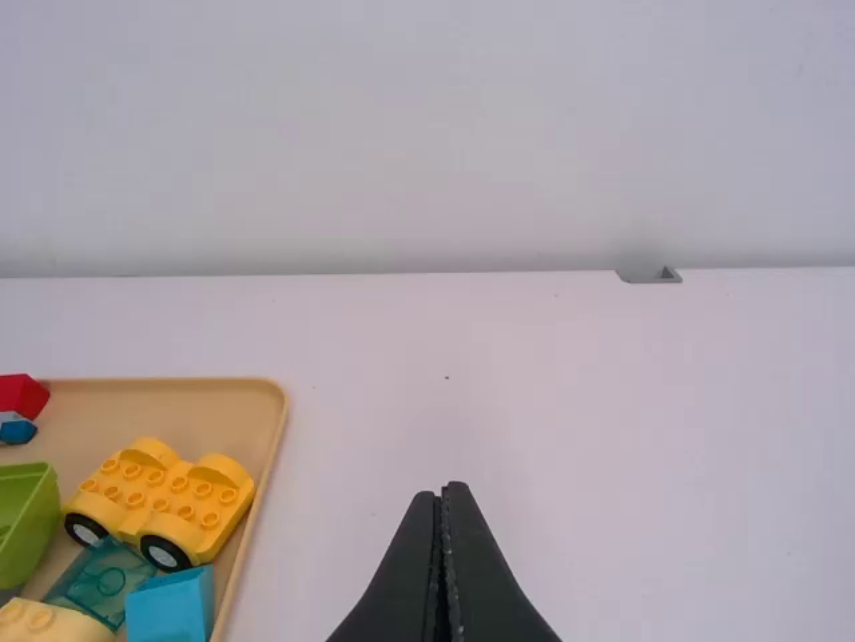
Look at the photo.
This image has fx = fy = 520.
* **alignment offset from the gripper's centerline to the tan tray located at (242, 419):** Left: 142mm, then down: 152mm
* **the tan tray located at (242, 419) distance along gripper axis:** 236mm
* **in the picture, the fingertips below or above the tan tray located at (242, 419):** Below
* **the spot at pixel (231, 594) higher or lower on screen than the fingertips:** Lower
